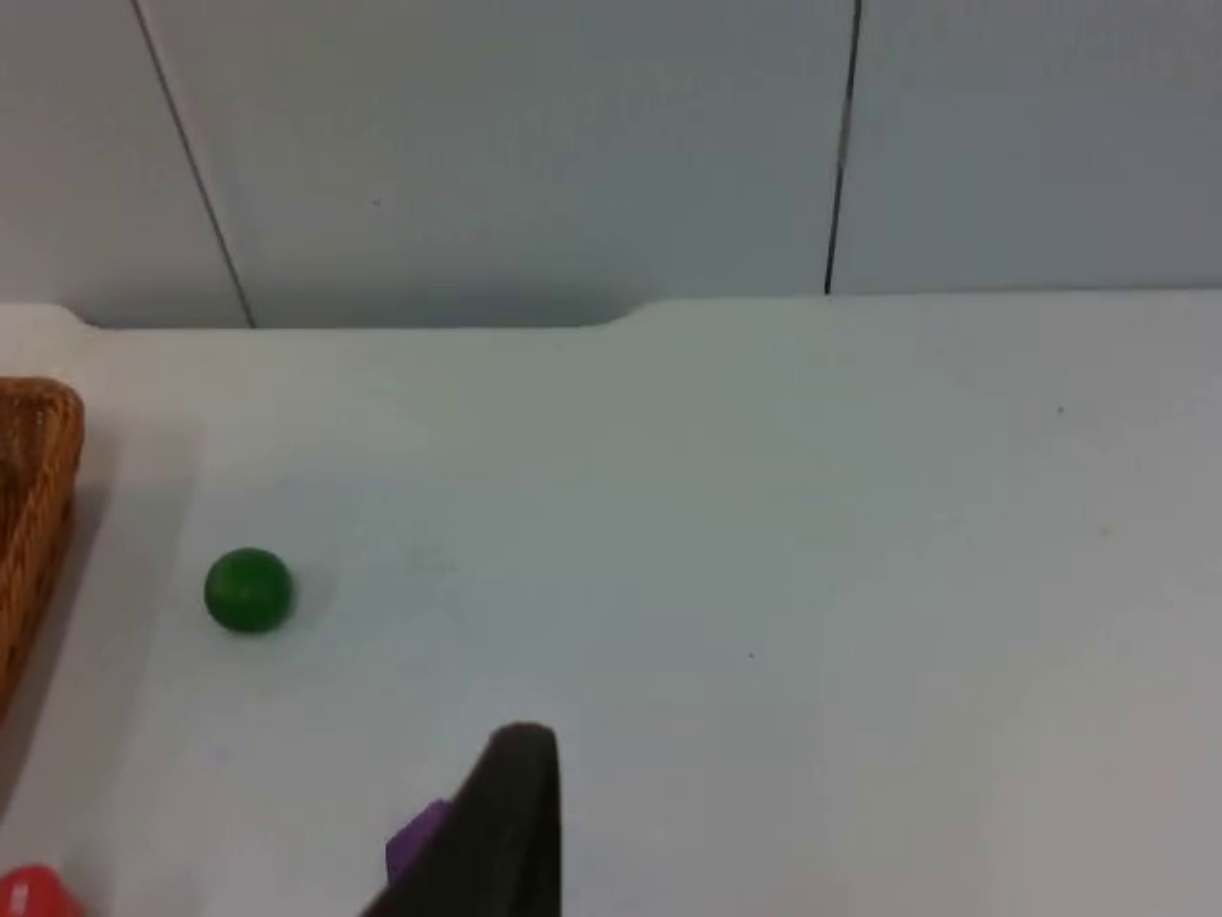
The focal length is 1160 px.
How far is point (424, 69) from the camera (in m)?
0.672
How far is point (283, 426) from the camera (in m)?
0.719
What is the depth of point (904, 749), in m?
0.550
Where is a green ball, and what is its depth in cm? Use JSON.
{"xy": [249, 587], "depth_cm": 59.2}
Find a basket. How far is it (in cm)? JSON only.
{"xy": [41, 409], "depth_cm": 64.9}
